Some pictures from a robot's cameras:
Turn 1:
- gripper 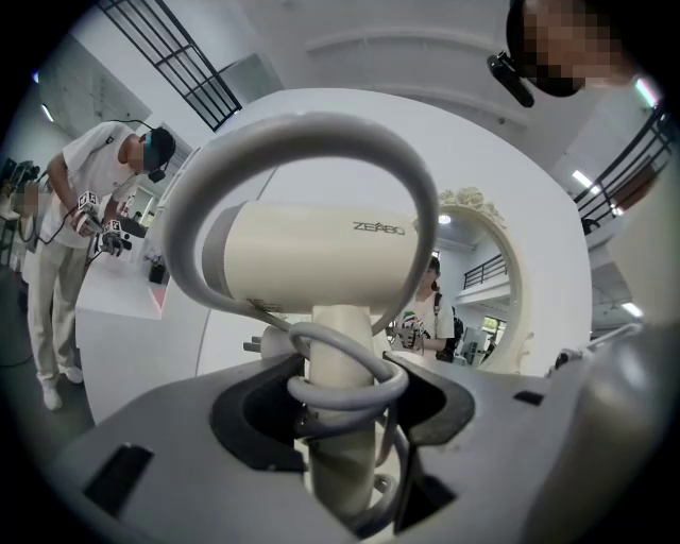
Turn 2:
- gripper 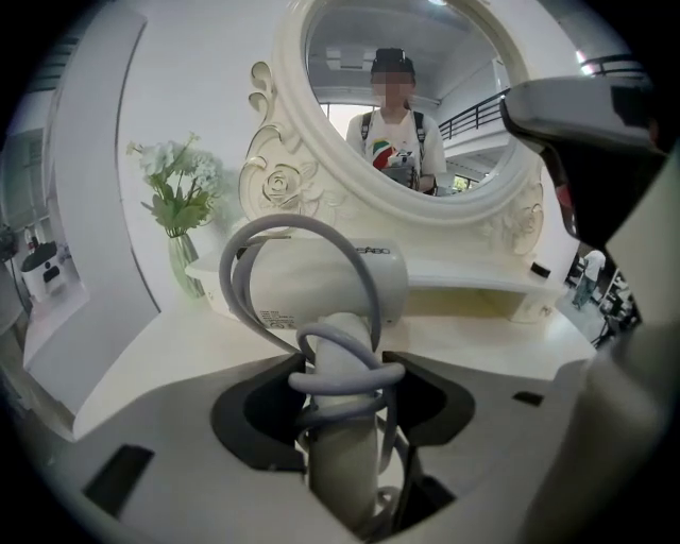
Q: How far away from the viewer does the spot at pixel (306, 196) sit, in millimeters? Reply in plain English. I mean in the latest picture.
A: Estimated at 246 mm.
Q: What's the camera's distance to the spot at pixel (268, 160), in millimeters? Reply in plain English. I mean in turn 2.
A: About 218 mm from the camera.
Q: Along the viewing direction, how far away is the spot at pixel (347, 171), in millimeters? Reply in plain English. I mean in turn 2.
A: 219 mm.
